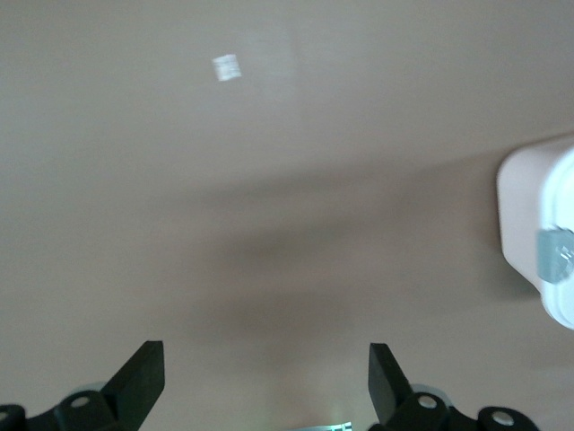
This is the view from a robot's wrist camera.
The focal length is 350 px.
Query: In this picture, how far from the camera is the spot at pixel x=380, y=170? In inches, please.
Result: Approximately 19.8 inches.
Query: Tell which is farther away: the spot at pixel x=308, y=397 or the spot at pixel x=261, y=46.
Result: The spot at pixel x=308, y=397.
Query: Which of the spot at pixel x=431, y=392 and the spot at pixel x=511, y=17 is at the front, depth-wise?
Result: The spot at pixel x=511, y=17.
